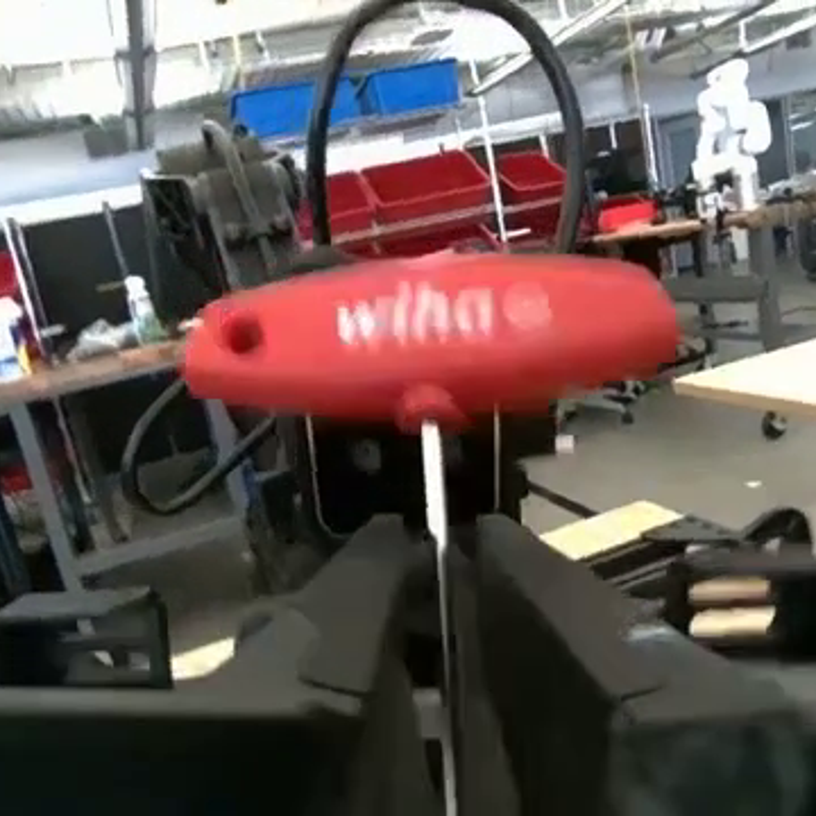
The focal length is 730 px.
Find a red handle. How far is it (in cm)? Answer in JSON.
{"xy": [440, 338], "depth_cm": 11.1}
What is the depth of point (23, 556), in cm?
233.9
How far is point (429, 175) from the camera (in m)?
3.49
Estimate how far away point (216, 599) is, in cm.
259.8
